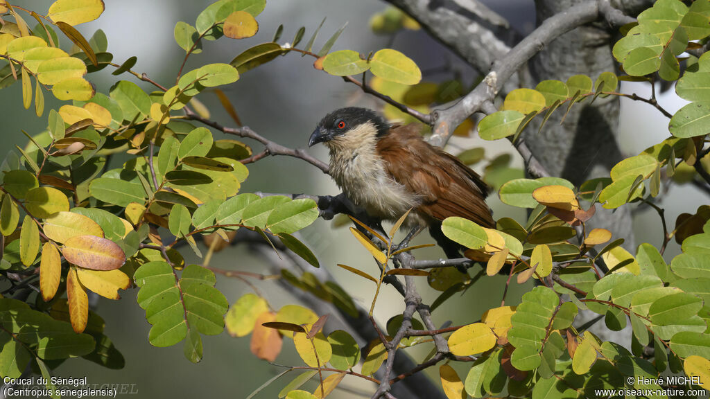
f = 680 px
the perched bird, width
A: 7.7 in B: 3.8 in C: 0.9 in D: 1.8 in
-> B
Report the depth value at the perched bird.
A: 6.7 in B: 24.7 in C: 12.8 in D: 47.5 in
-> B
